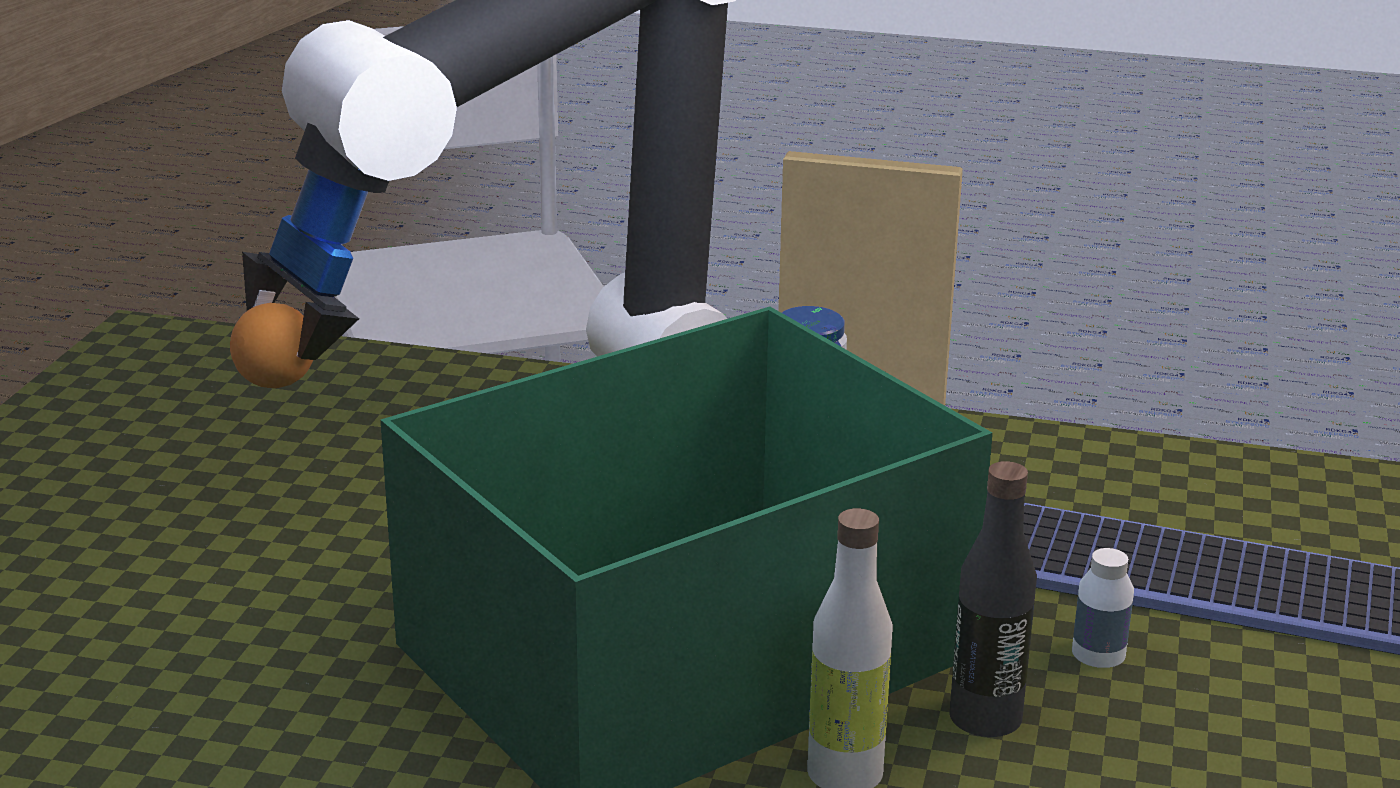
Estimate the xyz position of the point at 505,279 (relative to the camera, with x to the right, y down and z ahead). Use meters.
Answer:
(-0.327, -0.192, 3.346)

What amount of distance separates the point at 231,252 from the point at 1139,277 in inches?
82.22

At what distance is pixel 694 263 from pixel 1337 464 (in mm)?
690

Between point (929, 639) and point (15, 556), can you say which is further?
point (15, 556)

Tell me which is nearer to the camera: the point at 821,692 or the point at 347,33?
the point at 821,692

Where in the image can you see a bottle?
(1103, 610)

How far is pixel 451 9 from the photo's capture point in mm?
1743

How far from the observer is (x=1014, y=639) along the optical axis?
5.179 ft

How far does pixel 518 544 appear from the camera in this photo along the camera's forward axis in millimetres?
1474

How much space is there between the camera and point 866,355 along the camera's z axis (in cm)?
339.8

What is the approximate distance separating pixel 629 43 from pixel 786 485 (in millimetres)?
4384

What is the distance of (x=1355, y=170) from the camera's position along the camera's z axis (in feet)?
16.963

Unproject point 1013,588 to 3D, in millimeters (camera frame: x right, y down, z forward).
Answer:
(245, 152, 1557)

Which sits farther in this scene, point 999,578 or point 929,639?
point 929,639

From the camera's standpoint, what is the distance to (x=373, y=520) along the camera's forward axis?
1.916m

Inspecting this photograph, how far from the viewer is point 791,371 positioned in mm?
1825

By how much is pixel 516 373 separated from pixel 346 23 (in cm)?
55.6

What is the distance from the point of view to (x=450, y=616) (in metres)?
1.615
